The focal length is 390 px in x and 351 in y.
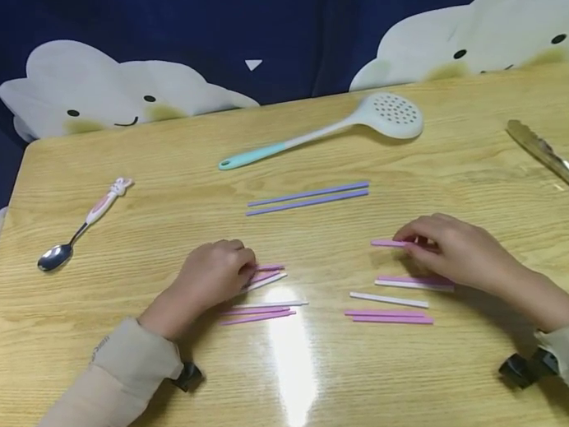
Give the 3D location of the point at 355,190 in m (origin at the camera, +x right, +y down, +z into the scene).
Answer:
(0.096, -0.035, 0.553)

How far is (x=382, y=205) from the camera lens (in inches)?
21.24

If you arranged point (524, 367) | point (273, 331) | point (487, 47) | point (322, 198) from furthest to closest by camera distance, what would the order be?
point (487, 47) → point (322, 198) → point (273, 331) → point (524, 367)

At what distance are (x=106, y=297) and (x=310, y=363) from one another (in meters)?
0.277

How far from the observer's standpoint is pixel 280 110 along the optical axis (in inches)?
25.02

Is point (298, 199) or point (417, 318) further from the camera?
point (298, 199)

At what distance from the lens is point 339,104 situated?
62.8 cm

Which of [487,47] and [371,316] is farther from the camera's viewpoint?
[487,47]

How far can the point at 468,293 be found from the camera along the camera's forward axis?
47.1cm

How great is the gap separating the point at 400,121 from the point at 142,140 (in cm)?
40.5

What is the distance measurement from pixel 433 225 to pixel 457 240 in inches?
1.05

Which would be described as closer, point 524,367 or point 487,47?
point 524,367

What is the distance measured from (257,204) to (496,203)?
0.306 meters

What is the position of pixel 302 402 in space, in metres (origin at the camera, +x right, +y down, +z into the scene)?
(0.018, 0.224, 0.430)

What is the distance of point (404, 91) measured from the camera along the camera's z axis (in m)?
0.630

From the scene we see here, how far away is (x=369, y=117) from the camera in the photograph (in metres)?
0.571

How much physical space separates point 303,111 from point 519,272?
1.275ft

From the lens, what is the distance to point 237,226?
542 mm

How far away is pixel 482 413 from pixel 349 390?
0.417 ft

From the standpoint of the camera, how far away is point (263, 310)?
480 millimetres

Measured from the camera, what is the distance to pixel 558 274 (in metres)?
0.482

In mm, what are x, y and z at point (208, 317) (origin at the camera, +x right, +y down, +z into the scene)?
(-94, 141, 474)

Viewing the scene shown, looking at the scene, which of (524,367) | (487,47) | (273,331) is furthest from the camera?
(487,47)
